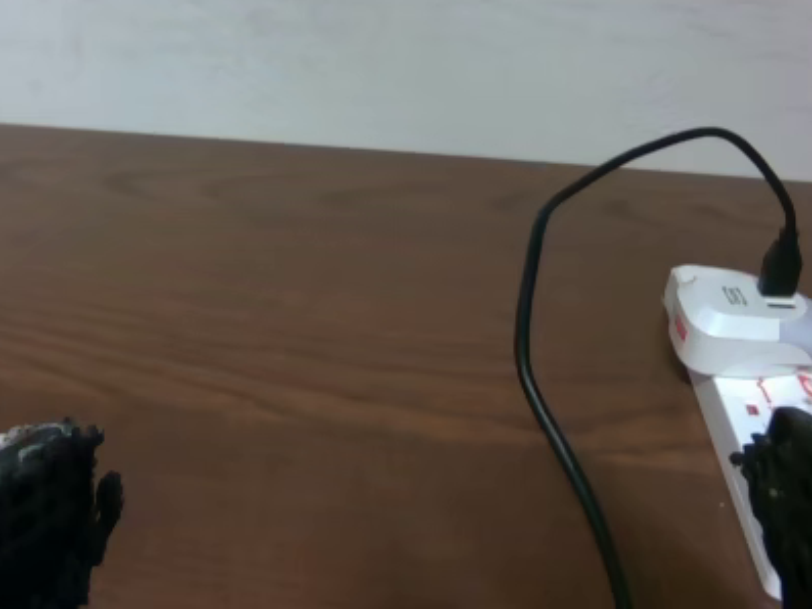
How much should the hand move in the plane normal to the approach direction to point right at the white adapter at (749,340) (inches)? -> 6.5 inches right, then 4.3 inches down
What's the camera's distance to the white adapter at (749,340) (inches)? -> about 12.8 inches
